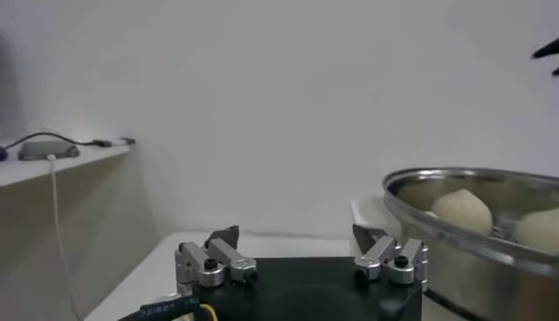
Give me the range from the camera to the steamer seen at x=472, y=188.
about 0.428 m
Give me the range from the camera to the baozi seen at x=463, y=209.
about 0.374 m
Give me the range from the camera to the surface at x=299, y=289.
about 0.145 m
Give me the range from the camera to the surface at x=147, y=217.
about 0.714 m
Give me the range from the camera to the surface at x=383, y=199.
about 0.332 m
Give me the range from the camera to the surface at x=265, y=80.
about 0.618 m
